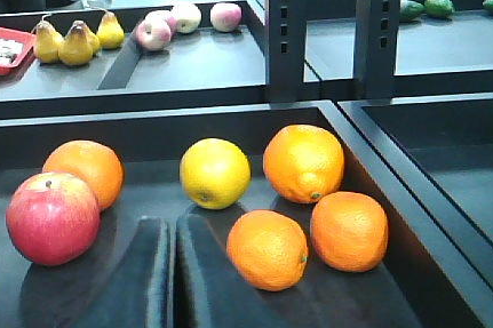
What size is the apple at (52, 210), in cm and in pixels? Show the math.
Real size ≈ 9.7 cm
Opposite edges: (52, 172), (52, 265)
Size in pixels = 265 − 172 = 93 px
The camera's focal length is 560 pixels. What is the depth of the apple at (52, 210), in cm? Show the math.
Distance from the camera = focal length × real size / size in pixels = 560 × 9.7 / 93 = 58.4 cm
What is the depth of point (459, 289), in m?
0.42
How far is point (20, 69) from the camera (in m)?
1.31
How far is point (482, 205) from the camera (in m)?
0.66
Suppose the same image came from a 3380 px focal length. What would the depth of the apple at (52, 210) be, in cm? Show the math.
Distance from the camera = focal length × real size / size in pixels = 3380 × 9.7 / 93 = 352.5 cm
